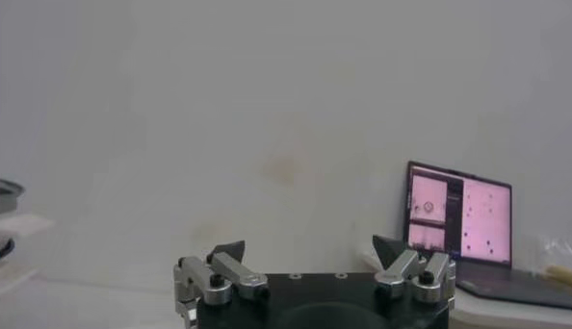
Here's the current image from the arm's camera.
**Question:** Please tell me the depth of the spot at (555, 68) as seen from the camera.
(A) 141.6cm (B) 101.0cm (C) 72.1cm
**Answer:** (B)

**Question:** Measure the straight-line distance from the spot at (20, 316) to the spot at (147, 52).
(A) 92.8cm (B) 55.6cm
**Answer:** (B)

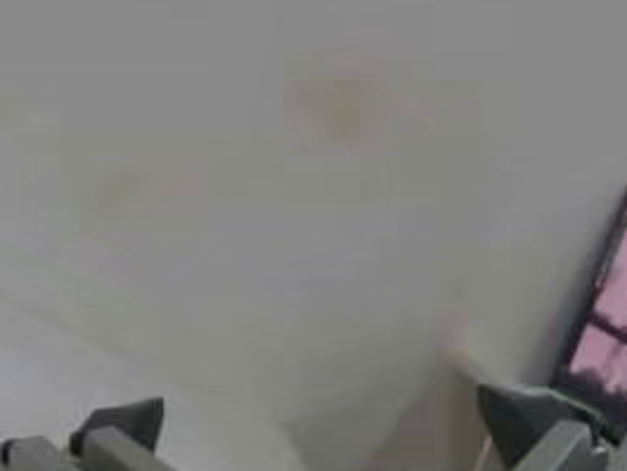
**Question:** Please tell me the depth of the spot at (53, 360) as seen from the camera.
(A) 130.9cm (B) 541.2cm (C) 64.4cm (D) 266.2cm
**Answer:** (C)

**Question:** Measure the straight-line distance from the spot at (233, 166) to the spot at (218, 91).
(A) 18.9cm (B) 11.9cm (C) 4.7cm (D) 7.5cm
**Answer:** (D)

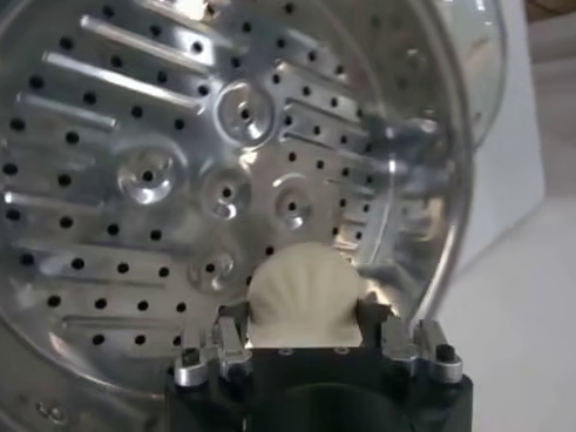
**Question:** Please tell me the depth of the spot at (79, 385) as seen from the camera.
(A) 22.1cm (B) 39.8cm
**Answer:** (A)

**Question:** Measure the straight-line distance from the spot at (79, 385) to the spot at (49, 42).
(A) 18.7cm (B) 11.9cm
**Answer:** (A)

